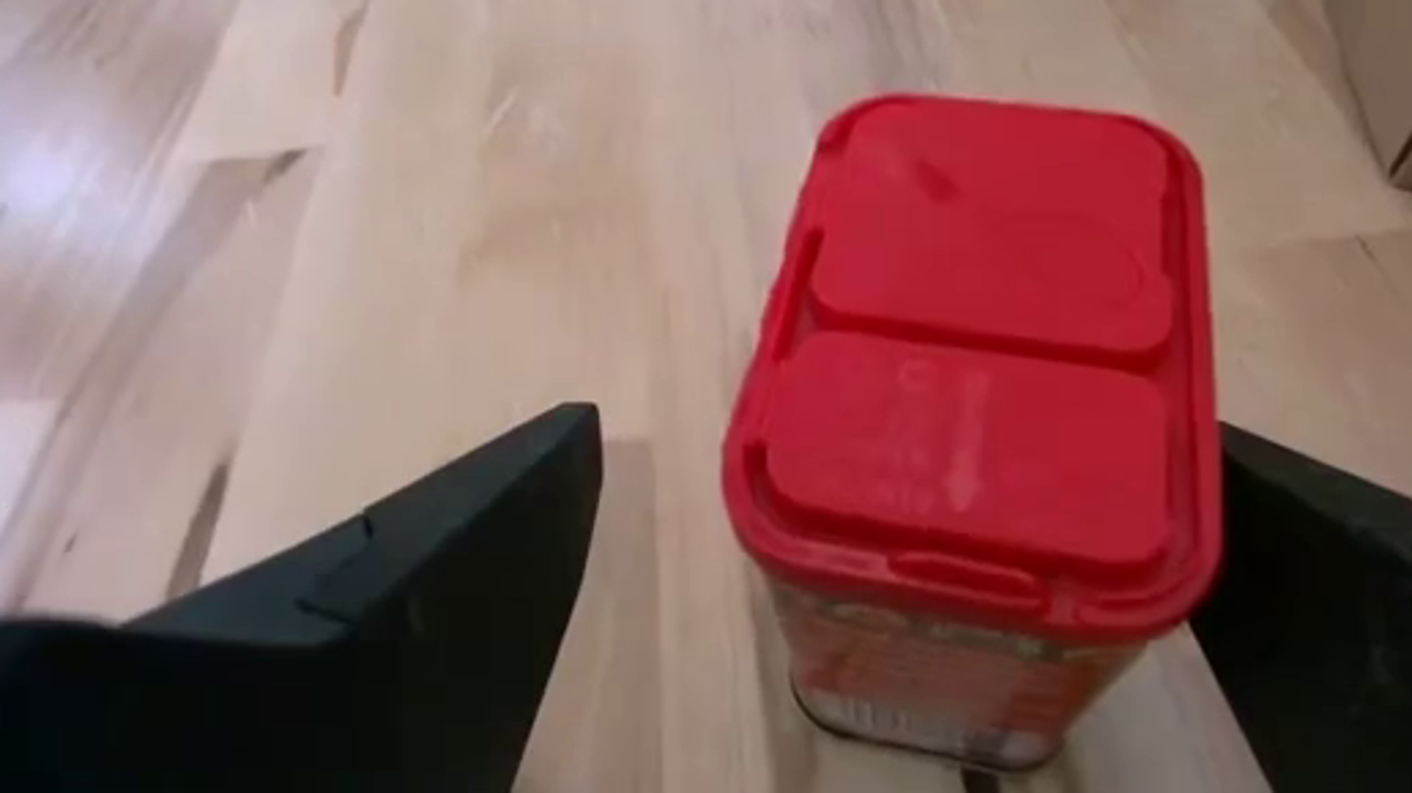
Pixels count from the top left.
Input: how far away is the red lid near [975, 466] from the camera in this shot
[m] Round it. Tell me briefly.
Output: The red lid near [975, 466] appears at a camera distance of 0.08m.
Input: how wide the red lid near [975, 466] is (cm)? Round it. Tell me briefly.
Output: In reality, the red lid near [975, 466] is 4cm wide.
